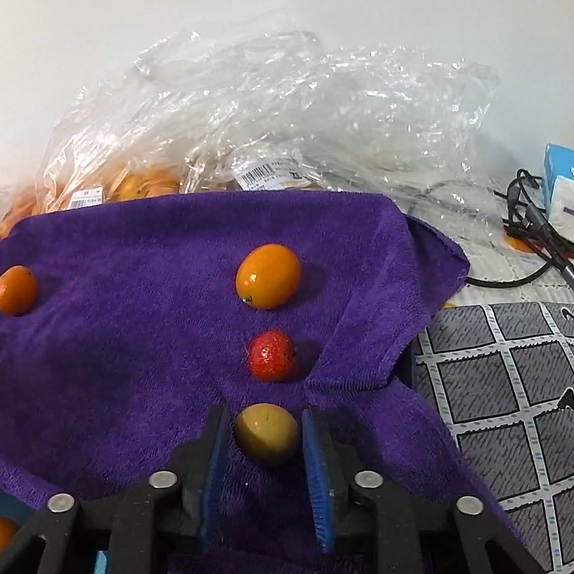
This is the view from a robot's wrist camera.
Measured across, the small red fruit at (272, 350) comes to 0.020 m.
